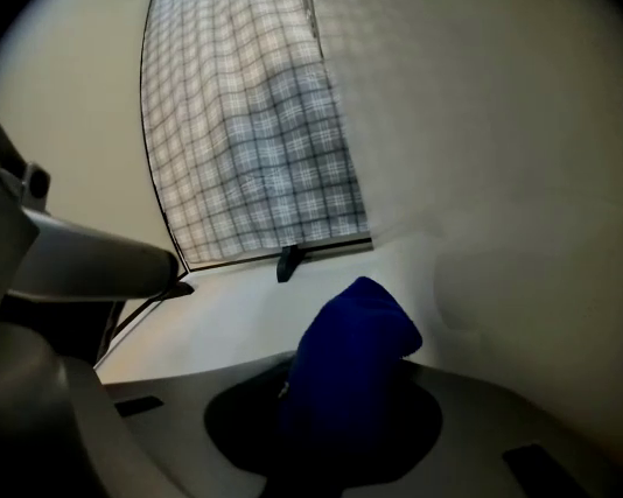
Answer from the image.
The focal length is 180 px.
Q: For this image, determine the depth of pixel (299, 273). Measure in cm. Leave out the unit.
A: 41.7
Q: For this image, determine the depth of pixel (331, 191). Measure in cm. Leave out the unit.
A: 40.9
Q: For this image, determine the depth of pixel (306, 221). Measure in cm. Leave out the unit.
A: 44.1
Q: For this image, determine the depth of pixel (294, 293). Measure in cm. Leave out the unit.
A: 35.2
Q: For this image, determine the depth of pixel (329, 269). Measure in cm. Leave out the unit.
A: 39.5
Q: For this image, determine the depth of pixel (235, 179). Measure in cm. Leave out the unit.
A: 45.1
